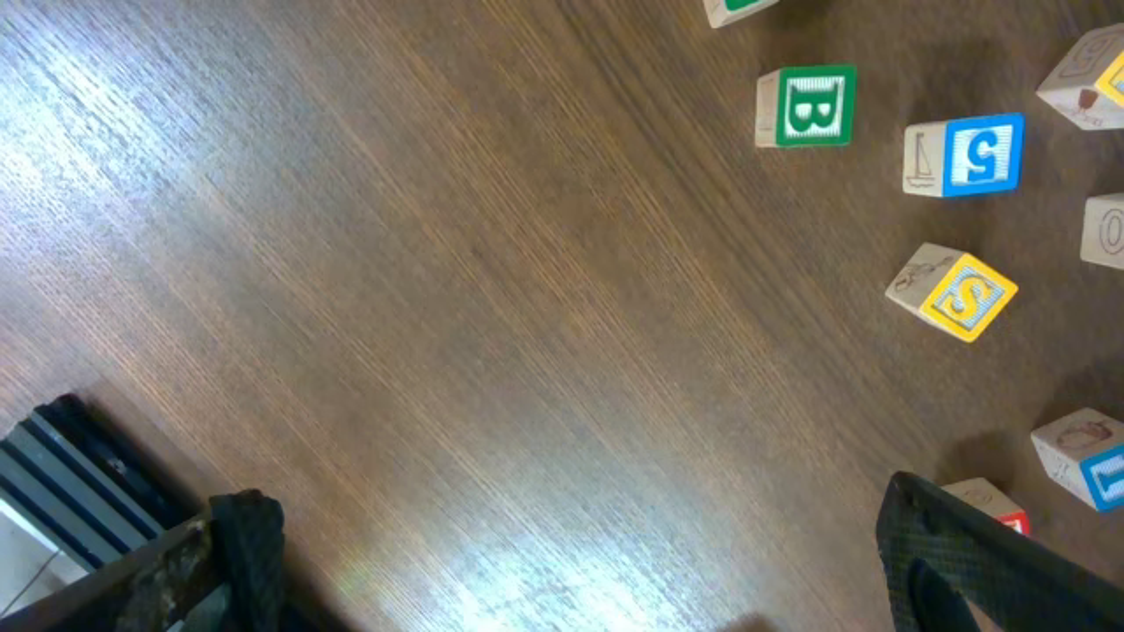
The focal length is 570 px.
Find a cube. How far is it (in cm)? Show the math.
Location: (1079, 441)
Endpoints: (1077, 411), (1077, 495)
Apparent span = 495 - 411 = 84 px
Actual span ~ 4.1 cm
Distance from the camera = focal length * actual span / apparent span = 570 * 4.1 / 84 = 27.8 cm
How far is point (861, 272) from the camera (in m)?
0.274
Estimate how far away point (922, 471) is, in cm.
30.0
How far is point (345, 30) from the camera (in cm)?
25.5
